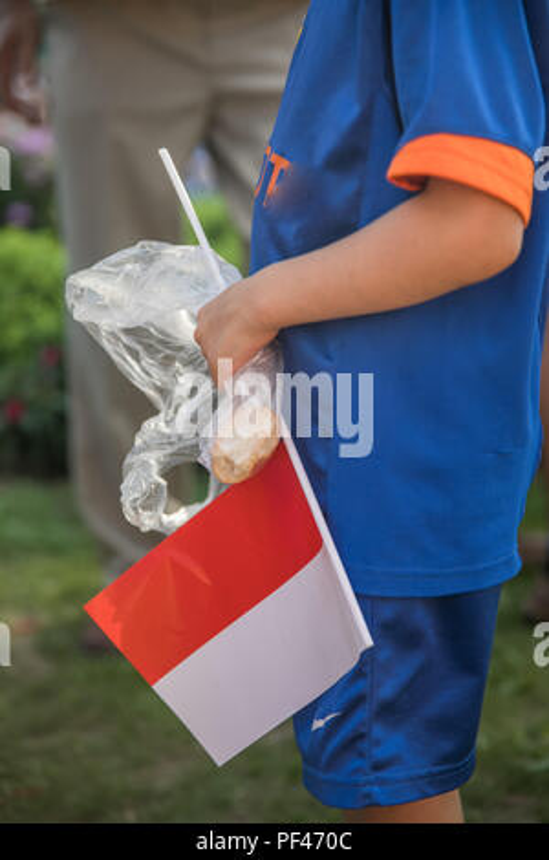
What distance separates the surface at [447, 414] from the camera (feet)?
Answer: approximately 4.4 ft
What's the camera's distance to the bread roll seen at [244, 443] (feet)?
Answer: approximately 4.3 ft
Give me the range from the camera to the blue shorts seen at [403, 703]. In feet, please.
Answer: approximately 4.5 ft
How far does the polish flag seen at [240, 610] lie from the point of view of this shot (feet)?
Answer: approximately 4.5 ft
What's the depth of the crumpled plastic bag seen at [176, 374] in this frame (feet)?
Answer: approximately 4.7 ft
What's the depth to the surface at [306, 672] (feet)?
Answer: approximately 4.5 ft
